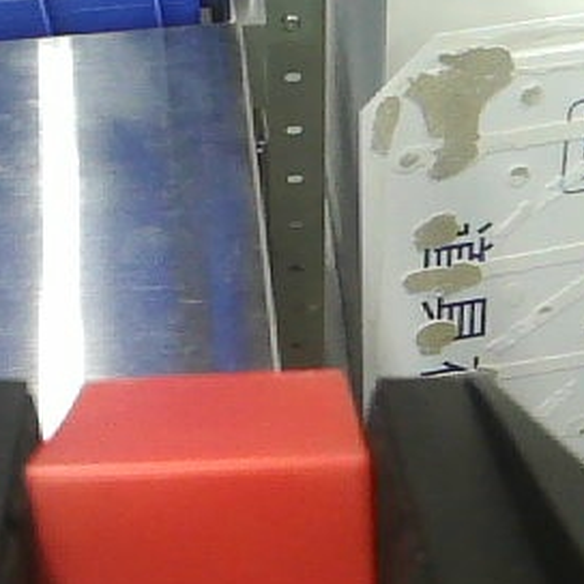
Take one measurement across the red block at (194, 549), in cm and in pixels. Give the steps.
Physical size ≈ 3.1 cm
Opposite edges: (38, 556), (373, 541)
Apparent size = √((373 - 38)² + (556 - 541)²) = 335 px
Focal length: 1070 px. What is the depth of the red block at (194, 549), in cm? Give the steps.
Distance from the camera = focal length × physical size / apparent size = 1070 × 3.1 / 335 = 9.9 cm
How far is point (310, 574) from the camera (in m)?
0.10
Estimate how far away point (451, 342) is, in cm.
101.7
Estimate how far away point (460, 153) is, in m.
0.89
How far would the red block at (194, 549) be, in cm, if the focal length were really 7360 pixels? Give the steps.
Distance from the camera = focal length × physical size / apparent size = 7360 × 3.1 / 335 = 68.1 cm
